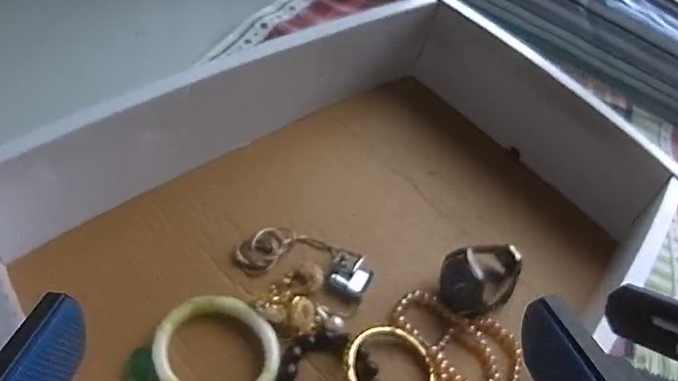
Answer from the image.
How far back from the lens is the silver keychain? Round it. 0.36 m.
